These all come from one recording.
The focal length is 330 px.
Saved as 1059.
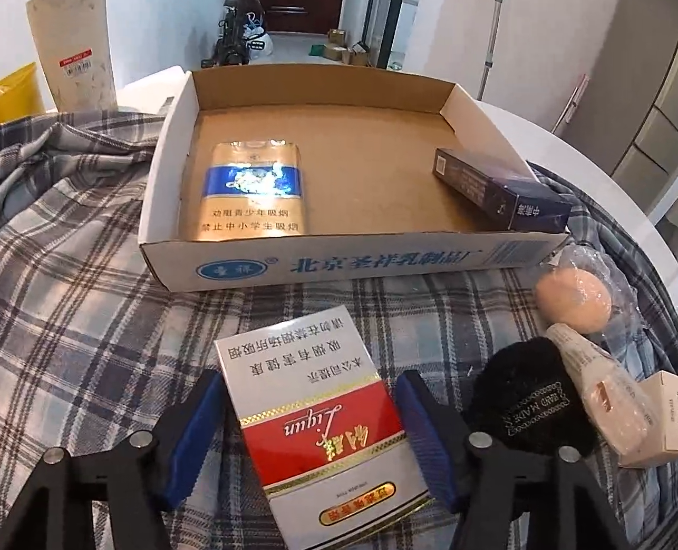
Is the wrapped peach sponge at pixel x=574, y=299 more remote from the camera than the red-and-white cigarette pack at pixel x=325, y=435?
yes
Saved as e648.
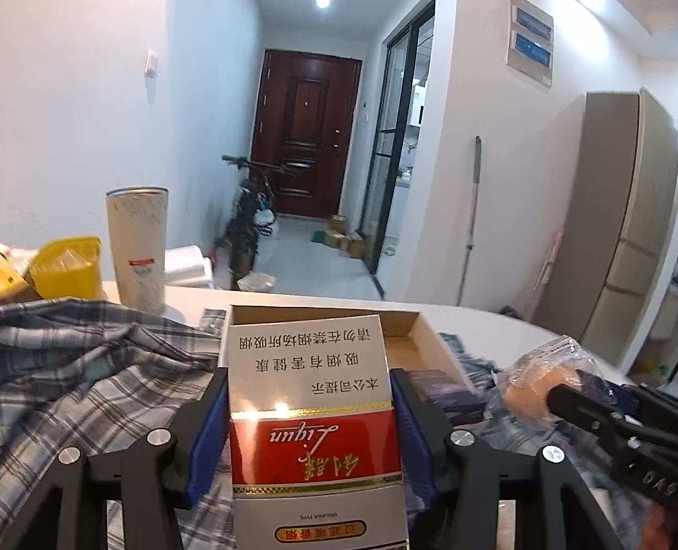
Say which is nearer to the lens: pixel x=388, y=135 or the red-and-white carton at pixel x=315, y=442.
the red-and-white carton at pixel x=315, y=442
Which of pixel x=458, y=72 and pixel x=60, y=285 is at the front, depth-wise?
pixel x=60, y=285
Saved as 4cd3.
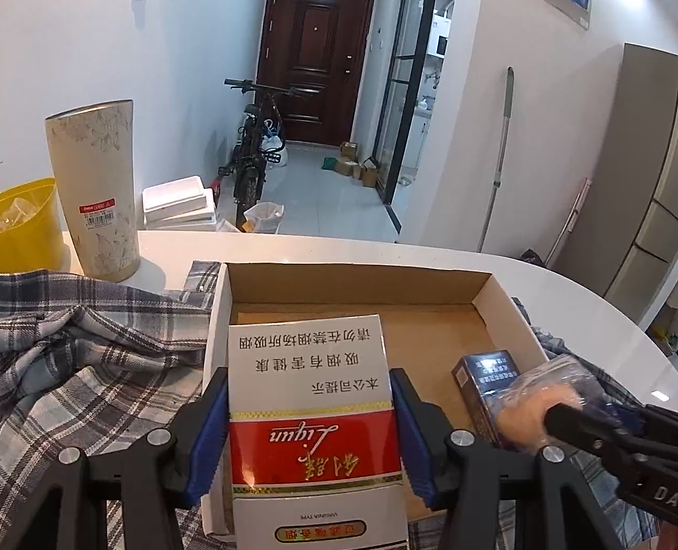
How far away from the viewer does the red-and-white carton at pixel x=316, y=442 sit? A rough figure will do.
approximately 0.09 metres
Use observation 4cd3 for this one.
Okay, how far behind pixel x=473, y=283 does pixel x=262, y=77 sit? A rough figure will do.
approximately 2.95 metres
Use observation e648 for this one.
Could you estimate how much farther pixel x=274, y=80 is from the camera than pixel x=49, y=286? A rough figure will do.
approximately 3.17 metres
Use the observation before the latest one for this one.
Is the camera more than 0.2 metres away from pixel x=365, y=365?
no
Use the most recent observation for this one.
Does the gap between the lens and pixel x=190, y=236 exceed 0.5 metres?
no
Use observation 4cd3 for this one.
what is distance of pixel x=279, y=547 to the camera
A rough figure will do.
approximately 0.07 metres
